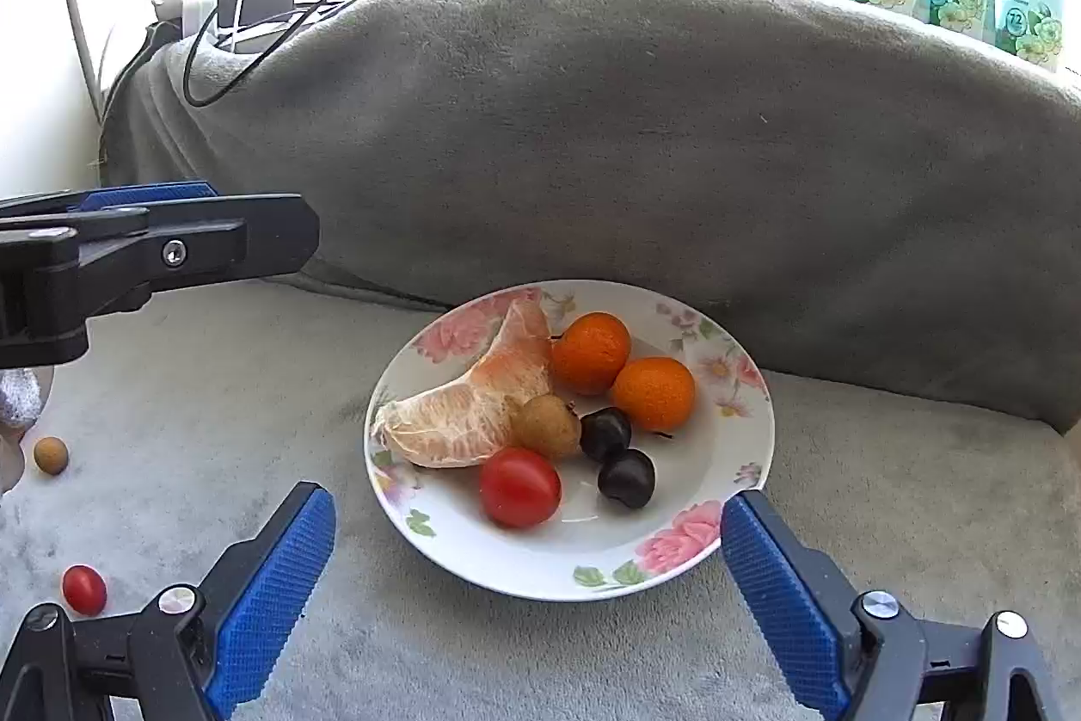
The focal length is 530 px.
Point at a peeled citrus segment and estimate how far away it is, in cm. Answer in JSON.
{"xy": [456, 423], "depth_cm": 21.4}
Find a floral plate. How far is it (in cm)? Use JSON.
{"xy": [594, 551], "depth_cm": 18.6}
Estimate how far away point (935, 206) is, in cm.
17.6
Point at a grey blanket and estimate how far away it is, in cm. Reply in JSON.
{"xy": [895, 206], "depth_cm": 18.7}
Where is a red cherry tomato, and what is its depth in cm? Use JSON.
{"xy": [522, 489], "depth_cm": 19.8}
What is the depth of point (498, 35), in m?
0.207
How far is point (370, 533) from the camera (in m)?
0.216
